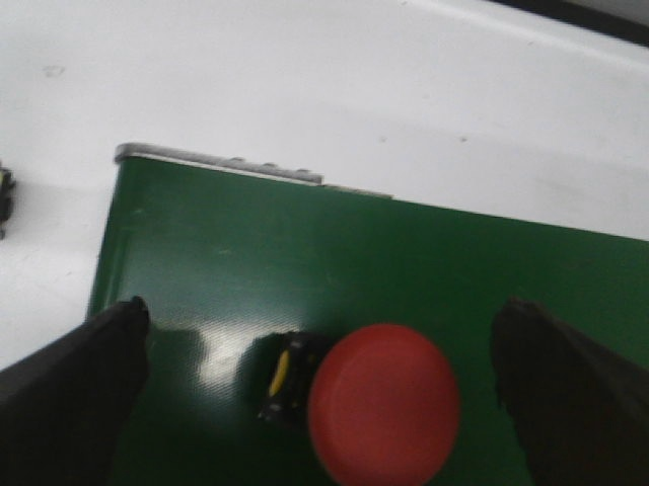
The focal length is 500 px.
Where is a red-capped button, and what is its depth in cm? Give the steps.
Position in the image: (384, 415)
Opposite edges: (308, 404), (459, 404)
Span in pixels = 459 − 308 = 151 px
Real span ≈ 4.1 cm
Distance = focal length × real span ÷ span in pixels = 500 × 4.1 ÷ 151 = 13.6 cm
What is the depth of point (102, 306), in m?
0.175
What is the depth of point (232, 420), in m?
0.176
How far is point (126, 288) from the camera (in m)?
0.177
